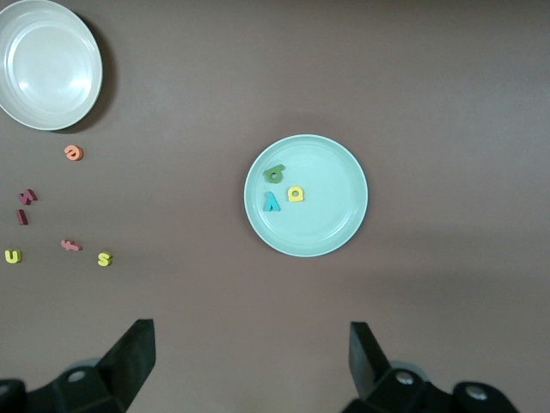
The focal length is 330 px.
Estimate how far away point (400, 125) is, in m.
0.53
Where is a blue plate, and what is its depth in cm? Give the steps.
Position in the image: (310, 227)
Edge pixels: (244, 195), (367, 195)
Apparent span = 367 − 244 = 123 px
Physical span ≈ 19.7 cm
Depth = focal length × physical span ÷ apparent span = 330 × 19.7 ÷ 123 = 52.9 cm
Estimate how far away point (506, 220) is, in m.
0.54
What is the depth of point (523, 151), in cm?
52.4
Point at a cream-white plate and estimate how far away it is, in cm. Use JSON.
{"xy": [52, 69], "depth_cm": 54.6}
